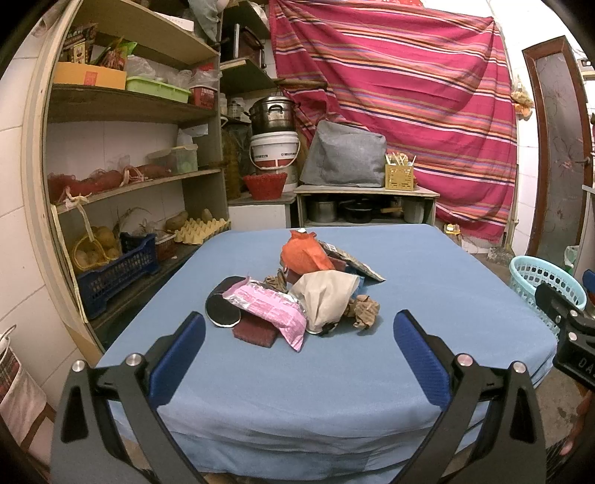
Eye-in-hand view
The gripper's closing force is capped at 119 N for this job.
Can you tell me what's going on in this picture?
A pile of crumpled packets and cloths sits on a blue-covered surface in a cluttered room with storage shelves on the left, and the dark arms of a gripper with blue pads reach in from the front.
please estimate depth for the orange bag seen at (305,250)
341 mm
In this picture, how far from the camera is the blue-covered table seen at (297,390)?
213 mm
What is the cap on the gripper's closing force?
The closing force is capped at 119 N.
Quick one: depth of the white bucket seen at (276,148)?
1259 mm
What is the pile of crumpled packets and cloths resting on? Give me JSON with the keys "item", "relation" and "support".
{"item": "pile of crumpled packets and cloths", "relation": "on", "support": "surface covered with a blue cloth"}
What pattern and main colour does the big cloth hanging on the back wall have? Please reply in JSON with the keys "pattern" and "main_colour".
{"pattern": "stripes", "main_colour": "pink"}
